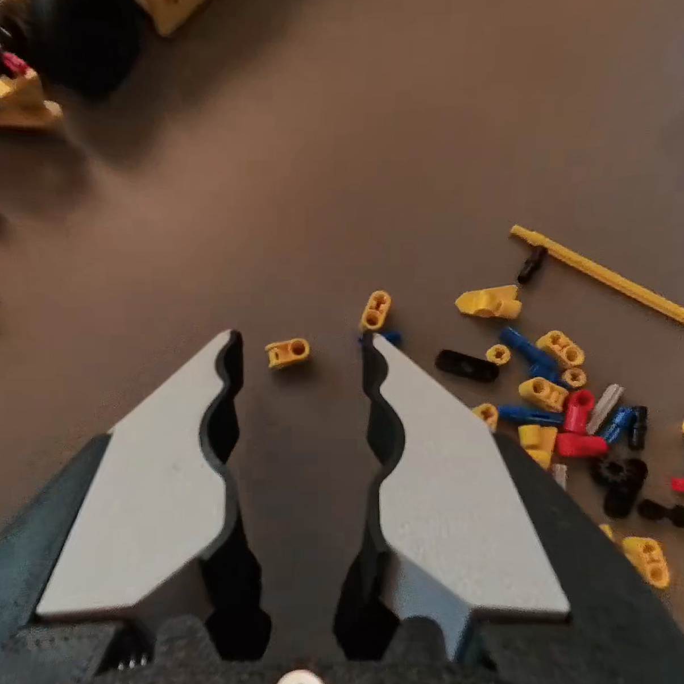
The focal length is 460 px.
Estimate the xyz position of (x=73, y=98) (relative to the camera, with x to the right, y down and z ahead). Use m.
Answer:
(-0.112, -0.099, 0.192)

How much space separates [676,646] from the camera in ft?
0.189

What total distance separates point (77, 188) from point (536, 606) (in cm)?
20.1

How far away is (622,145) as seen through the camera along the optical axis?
0.714 ft

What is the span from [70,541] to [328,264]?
5.39 inches

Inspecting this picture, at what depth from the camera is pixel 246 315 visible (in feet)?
0.564

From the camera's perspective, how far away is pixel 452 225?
19.5cm

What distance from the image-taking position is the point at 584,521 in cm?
7.5

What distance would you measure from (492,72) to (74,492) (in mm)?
234

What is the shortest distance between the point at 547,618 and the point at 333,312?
0.130m

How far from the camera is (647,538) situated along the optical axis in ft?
0.515

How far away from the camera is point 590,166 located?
8.35 inches

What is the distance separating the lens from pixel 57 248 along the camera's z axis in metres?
0.171

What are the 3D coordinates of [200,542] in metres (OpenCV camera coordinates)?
(-0.022, 0.032, 0.067)

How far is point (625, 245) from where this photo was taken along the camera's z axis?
0.662ft

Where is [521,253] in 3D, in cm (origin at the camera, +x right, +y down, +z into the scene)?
(7.1, -3.3, 19.5)
